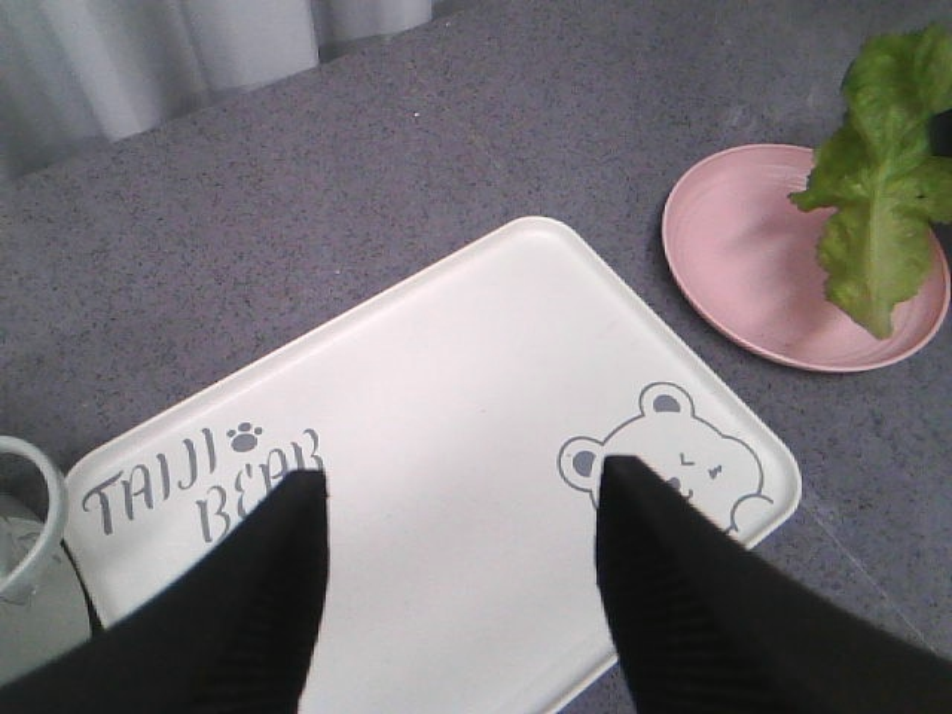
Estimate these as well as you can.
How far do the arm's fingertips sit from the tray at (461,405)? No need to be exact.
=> approx. 14 in
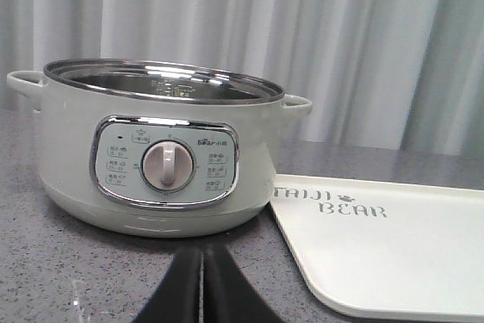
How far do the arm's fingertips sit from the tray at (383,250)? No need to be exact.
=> approx. 13 in
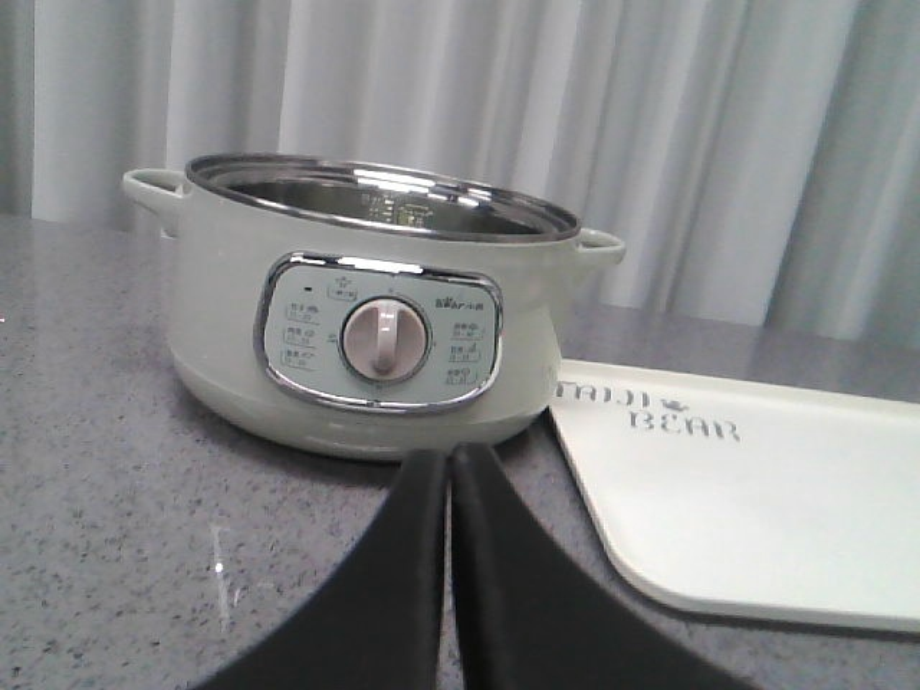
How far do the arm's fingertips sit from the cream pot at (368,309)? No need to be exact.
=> approx. 8 in
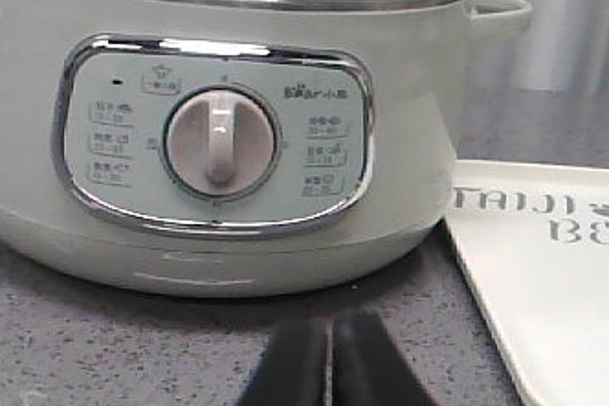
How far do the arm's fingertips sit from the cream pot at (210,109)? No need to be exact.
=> approx. 8 in
